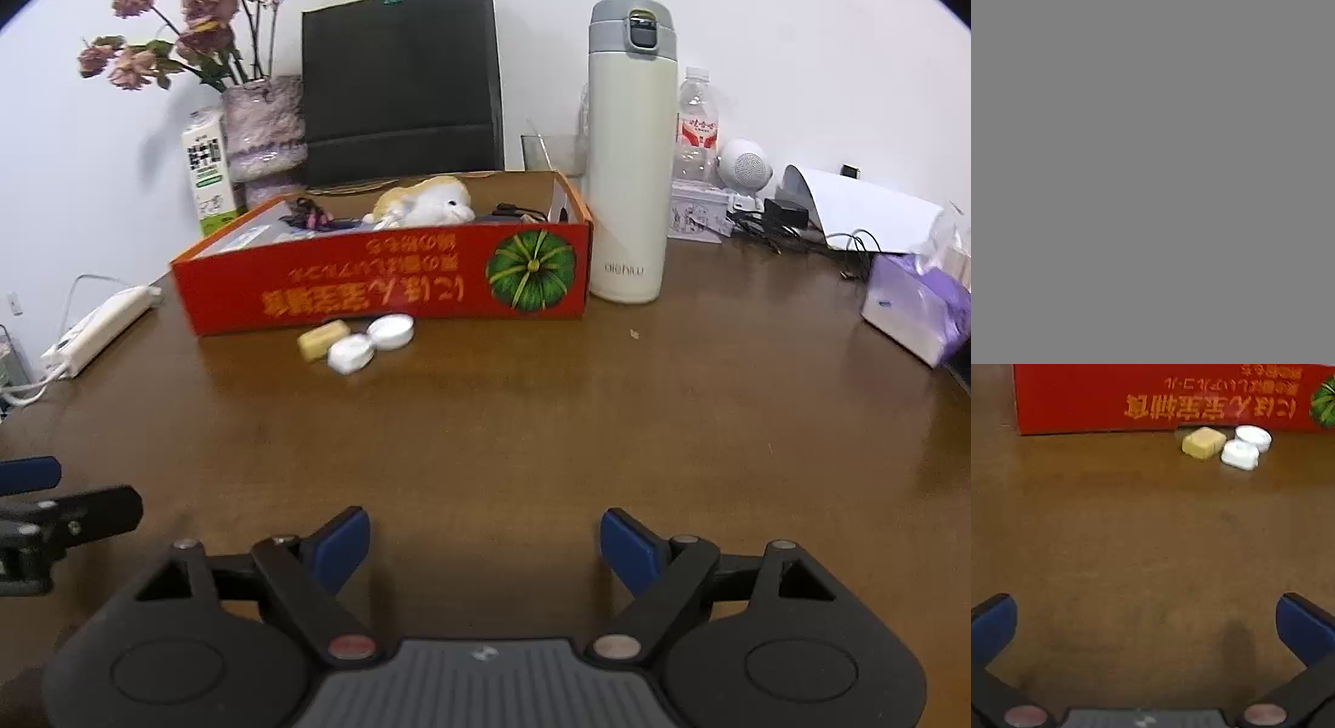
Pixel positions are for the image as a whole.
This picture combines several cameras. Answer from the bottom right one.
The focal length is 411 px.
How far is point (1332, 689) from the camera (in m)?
0.065
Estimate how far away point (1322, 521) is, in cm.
25.0
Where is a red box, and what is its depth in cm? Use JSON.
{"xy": [1189, 398], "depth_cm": 32.0}
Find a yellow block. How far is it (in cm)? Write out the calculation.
Pixel: (1204, 443)
Edges: (1184, 436), (1220, 451)
Size in the image = √((1220 - 1184)² + (451 - 436)²) = 39 px
Actual size ≈ 3.1 cm
Depth = focal length × actual size / size in the image = 411 × 3.1 / 39 = 32.7 cm
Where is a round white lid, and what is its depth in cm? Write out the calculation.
Pixel: (1254, 437)
Edges: (1237, 427), (1270, 444)
Size in the image = √((1270 - 1237)² + (444 - 427)²) = 37 px
Actual size ≈ 3.1 cm
Depth = focal length × actual size / size in the image = 411 × 3.1 / 37 = 34.4 cm
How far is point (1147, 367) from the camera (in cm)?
29.7
